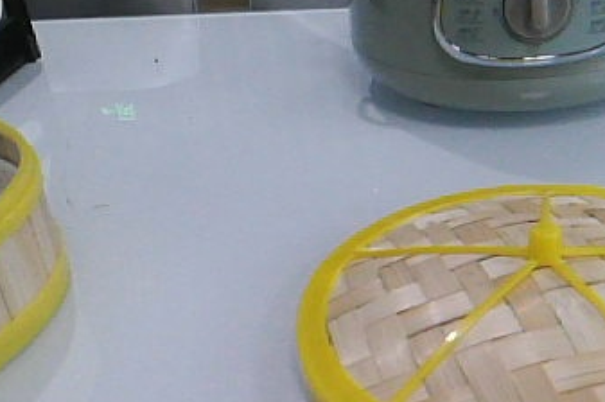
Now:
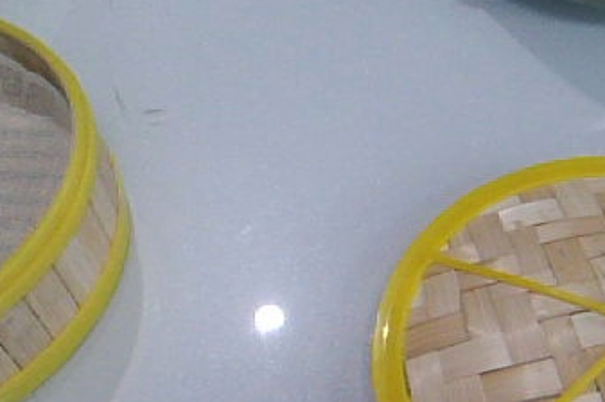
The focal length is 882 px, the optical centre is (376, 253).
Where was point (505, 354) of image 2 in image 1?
[420, 295]
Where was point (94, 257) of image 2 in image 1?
[30, 272]
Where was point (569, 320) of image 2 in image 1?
[478, 264]
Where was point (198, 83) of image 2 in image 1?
[144, 189]
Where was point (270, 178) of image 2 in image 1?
[205, 239]
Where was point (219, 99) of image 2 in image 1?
[162, 196]
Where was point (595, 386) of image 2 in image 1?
[503, 301]
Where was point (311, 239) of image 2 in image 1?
[242, 273]
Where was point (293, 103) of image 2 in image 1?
[229, 193]
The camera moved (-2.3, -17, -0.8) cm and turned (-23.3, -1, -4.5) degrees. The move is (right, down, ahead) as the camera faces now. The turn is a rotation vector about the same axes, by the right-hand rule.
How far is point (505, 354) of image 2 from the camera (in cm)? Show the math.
Same point in image 1: (420, 295)
Lens distortion: small
Corrected for the turn = (420, 295) rotated by (23.3, 1, 4.5) degrees = (450, -73)
Disparity in y = -73 - 354 = -427 px
Pixels from centre = -73 - 253 = -326 px
Depth = (focal length * move down - pixels from centre * move ahead) / disparity = (882 * (-17) - (-326) * (-0.8)) / (-427) = (-14994 - 260.8) / (-427) = -15254.8 / (-427) = 35.7 cm
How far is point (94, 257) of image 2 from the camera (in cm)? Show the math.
Same point in image 1: (30, 272)
Lens distortion: small
Corrected for the turn = (30, 272) rotated by (23.3, 1, 4.5) degrees = (34, -133)
Disparity in y = -133 - 257 = -390 px
Pixels from centre = -133 - 253 = -386 px
Depth = (focal length * move down - pixels from centre * move ahead) / disparity = (882 * (-17) - (-386) * (-0.8)) / (-390) = (-14994 - 308.8) / (-390) = -15302.8 / (-390) = 39.2 cm
